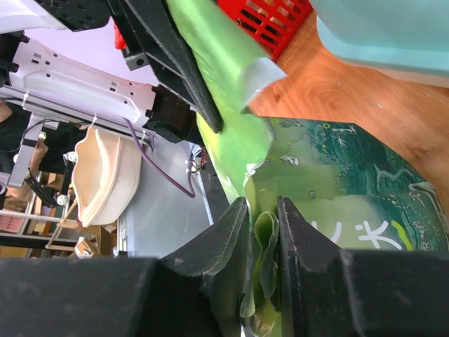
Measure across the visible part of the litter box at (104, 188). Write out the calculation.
Real span ~ 28.4 cm
Edges: (101, 224), (110, 133)
Apparent span = sqrt((110 - 101)**2 + (224 - 133)**2) = 91 px
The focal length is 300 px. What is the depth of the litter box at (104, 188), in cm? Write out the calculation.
Depth = focal length * real span / apparent span = 300 * 28.4 / 91 = 93.6 cm
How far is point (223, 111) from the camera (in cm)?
18.3
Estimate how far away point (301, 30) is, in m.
0.509
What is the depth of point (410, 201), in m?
0.194
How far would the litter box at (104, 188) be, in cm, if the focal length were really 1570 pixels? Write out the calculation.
Depth = focal length * real span / apparent span = 1570 * 28.4 / 91 = 490.0 cm
